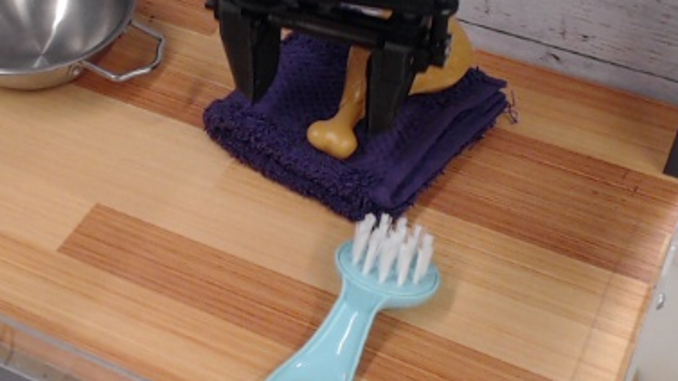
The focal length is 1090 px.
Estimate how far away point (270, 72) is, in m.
0.471
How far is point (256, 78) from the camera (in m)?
0.454
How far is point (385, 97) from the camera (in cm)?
42.9
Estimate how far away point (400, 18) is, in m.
0.414
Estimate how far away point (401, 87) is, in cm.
42.1
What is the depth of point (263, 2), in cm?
43.3
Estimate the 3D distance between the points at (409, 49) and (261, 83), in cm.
7.9
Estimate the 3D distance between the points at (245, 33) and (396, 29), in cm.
6.1
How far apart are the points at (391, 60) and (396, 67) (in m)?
0.004
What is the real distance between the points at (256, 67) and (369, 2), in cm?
6.6
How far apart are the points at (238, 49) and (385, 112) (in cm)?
6.5
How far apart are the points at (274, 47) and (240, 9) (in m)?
0.042
